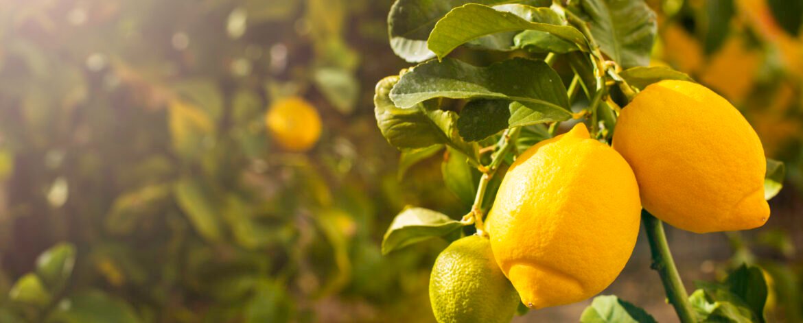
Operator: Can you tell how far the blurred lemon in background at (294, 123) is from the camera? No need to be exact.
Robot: 120 centimetres
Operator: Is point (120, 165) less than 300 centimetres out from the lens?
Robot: Yes
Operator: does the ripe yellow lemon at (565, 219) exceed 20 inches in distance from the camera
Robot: No
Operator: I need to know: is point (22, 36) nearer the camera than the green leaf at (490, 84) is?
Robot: No
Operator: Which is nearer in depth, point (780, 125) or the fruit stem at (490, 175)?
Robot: The fruit stem at (490, 175)
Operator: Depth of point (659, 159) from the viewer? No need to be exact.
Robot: 44 centimetres
